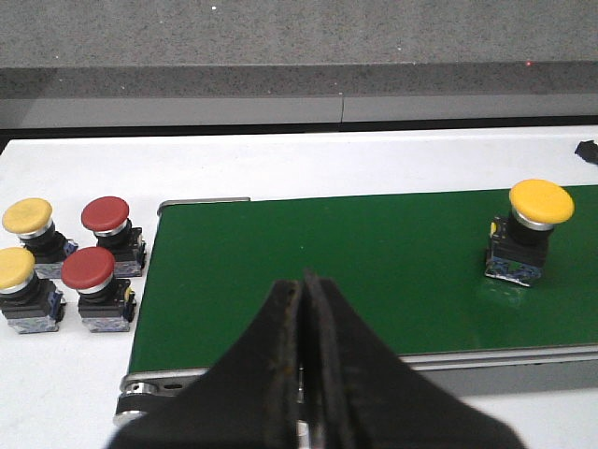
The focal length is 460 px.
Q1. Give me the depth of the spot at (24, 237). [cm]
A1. Around 38 centimeters.

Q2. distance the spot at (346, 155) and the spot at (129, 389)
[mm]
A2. That's roughly 352 millimeters.

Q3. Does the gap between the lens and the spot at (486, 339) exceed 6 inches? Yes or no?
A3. yes

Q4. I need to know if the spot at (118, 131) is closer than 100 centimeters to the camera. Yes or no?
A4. yes

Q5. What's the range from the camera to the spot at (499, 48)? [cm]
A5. Close to 53 centimeters.

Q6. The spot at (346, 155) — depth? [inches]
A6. I'd estimate 21 inches.

